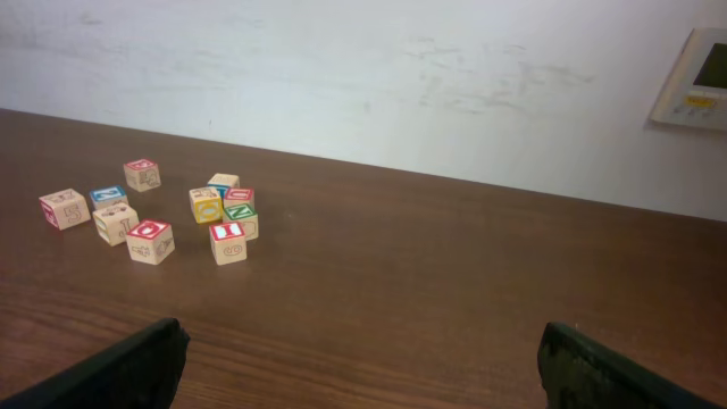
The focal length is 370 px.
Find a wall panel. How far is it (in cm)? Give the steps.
Location: (693, 78)
Edges: (687, 127), (695, 28)
Size in pixels = sqrt((695 - 687)^2 + (127 - 28)^2) = 99 px
Actual size ≈ 13.3 cm
Depth = focal length * actual size / size in pixels = 370 * 13.3 / 99 = 49.7 cm
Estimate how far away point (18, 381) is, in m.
0.247
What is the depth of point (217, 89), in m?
0.609
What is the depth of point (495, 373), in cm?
29.3
